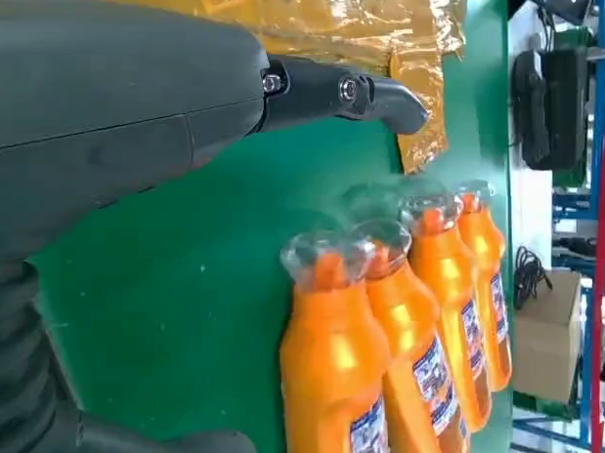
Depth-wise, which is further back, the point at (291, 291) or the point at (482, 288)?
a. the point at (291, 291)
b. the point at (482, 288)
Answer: b
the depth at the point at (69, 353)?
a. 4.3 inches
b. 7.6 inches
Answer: b
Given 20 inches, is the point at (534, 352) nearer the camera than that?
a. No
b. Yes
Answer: a
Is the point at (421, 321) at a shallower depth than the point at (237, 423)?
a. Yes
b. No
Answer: b
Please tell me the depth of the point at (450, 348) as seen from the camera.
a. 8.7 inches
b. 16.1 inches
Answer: b
